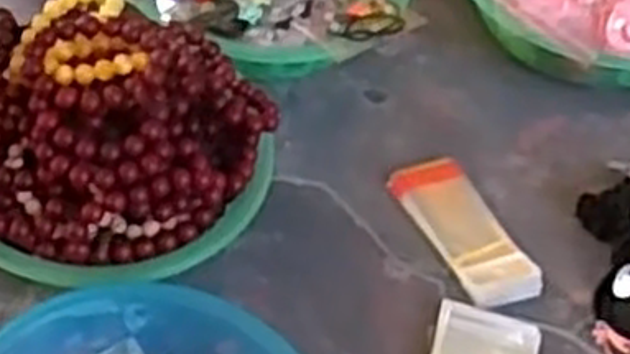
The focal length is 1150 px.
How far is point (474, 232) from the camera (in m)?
0.828
